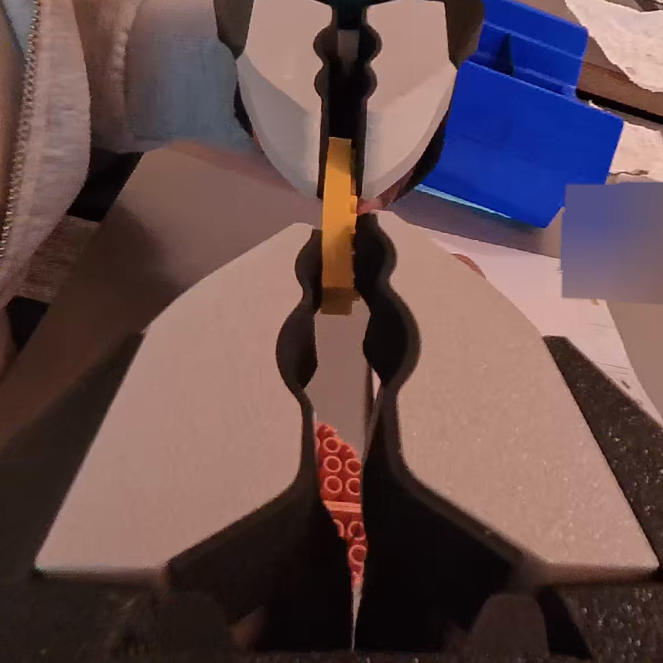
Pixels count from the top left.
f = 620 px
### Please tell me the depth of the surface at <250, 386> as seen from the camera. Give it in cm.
Roughly 8.6 cm.

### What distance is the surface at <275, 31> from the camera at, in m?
Roughly 0.184 m from the viewpoint.

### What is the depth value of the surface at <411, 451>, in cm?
The depth is 7.7 cm.

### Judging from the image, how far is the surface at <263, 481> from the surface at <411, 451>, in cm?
It comes to 1.8 cm.

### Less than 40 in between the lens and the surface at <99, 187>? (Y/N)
Y

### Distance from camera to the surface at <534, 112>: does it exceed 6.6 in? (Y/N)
Y

